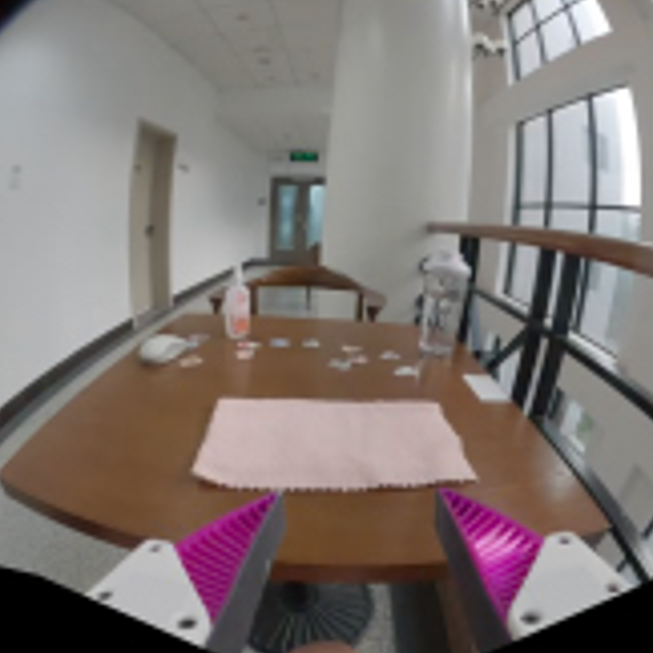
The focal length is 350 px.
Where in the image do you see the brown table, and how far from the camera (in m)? x=122, y=453, 0.34 m
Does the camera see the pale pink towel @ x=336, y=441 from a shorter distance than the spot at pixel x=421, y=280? Yes.
